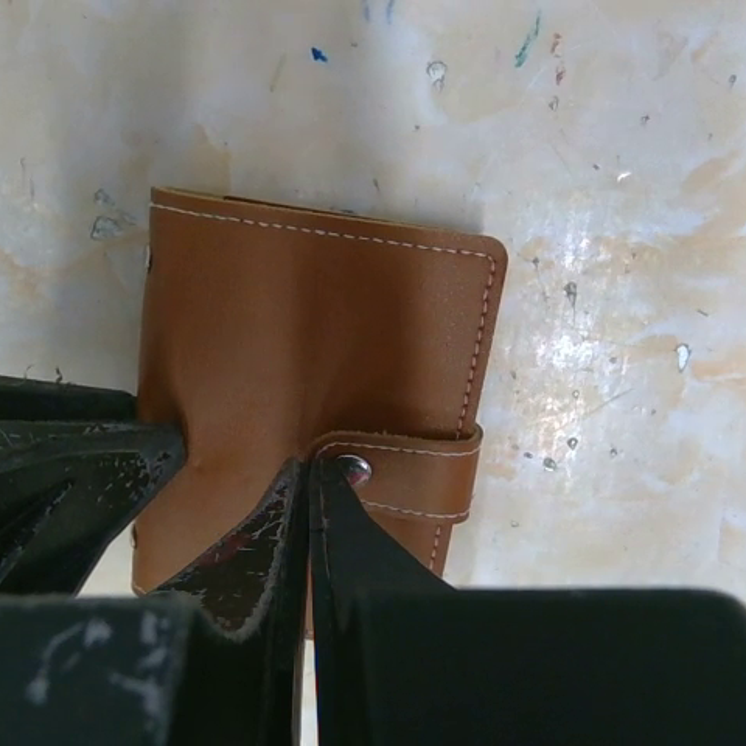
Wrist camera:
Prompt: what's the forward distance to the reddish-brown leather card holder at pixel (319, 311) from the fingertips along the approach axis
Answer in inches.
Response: Approx. 1 in.

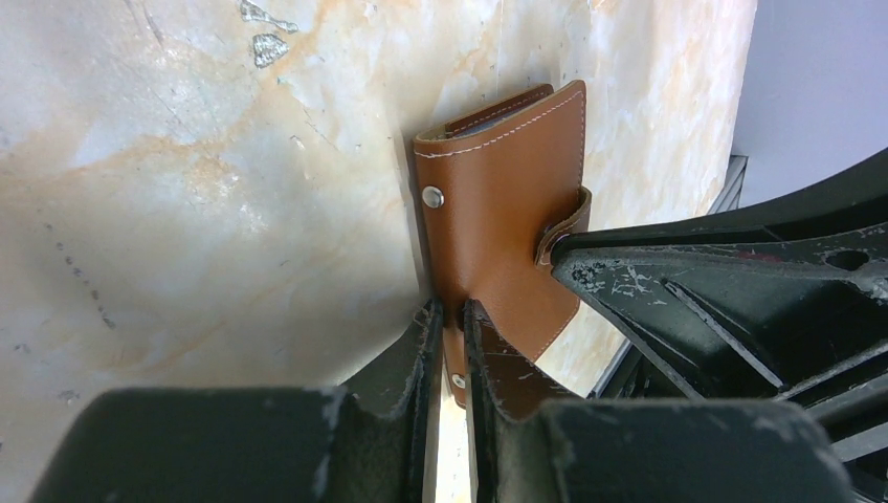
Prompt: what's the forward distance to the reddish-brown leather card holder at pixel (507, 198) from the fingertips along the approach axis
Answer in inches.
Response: Approx. 1 in.

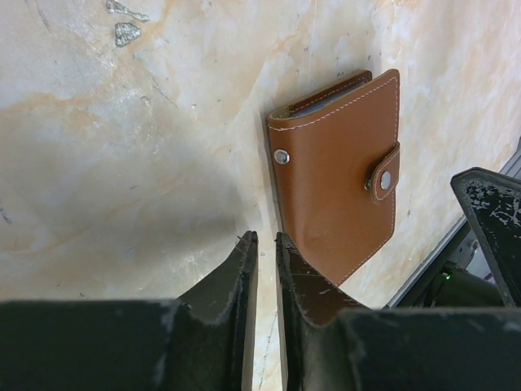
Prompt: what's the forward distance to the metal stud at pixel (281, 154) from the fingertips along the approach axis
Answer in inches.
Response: Approx. 1 in.

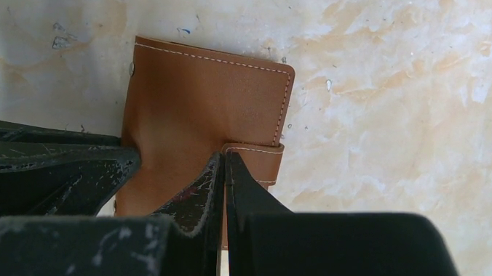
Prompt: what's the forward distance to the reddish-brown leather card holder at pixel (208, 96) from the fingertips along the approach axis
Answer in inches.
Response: Approx. 1 in.

